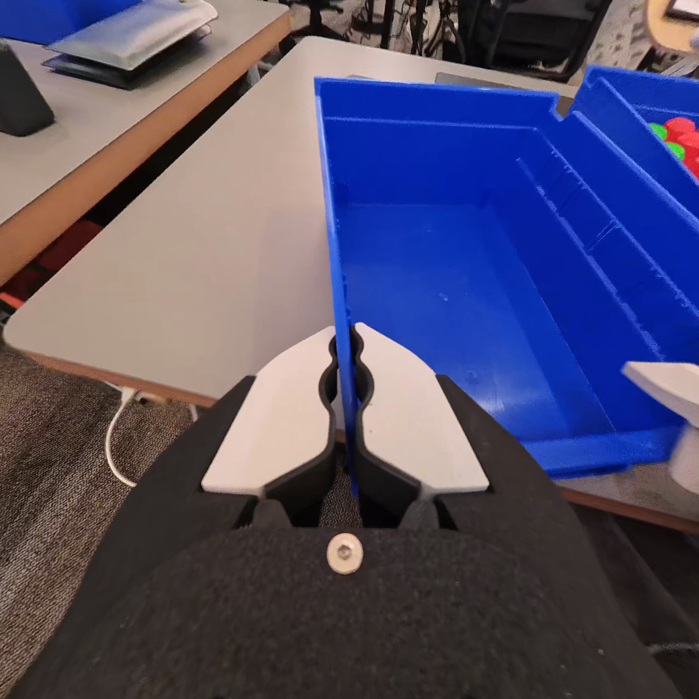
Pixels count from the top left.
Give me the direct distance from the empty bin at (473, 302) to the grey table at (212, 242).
243 millimetres
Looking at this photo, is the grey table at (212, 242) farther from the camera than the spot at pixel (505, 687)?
yes
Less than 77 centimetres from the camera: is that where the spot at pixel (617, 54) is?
no
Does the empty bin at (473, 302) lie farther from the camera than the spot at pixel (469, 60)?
no
